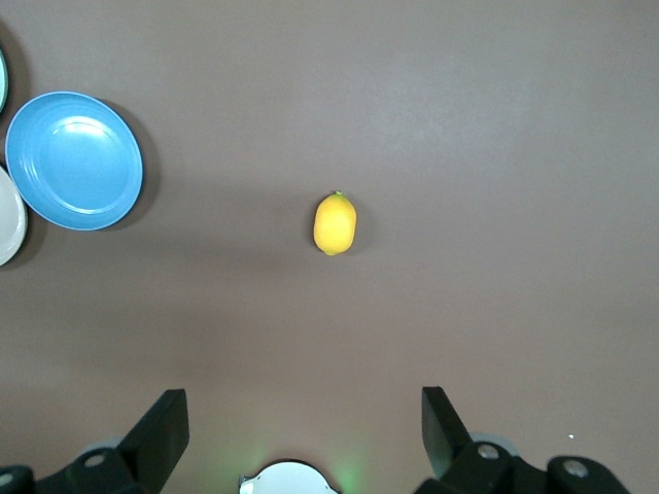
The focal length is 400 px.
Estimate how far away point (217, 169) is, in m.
0.60
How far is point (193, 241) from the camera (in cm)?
62.8
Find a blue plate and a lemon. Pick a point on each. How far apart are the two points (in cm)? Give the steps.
Blue plate: at (72, 159), depth ≈ 59.4 cm
Lemon: at (335, 222), depth ≈ 55.3 cm
Difference in the image plane ≈ 40.7 cm
Depth difference = 59.4 - 55.3 = 4.1 cm
Total distance = √(difference in the image plane² + depth difference²) = √(40.7² + 4.1²) = 40.9 cm
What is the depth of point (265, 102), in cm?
57.4
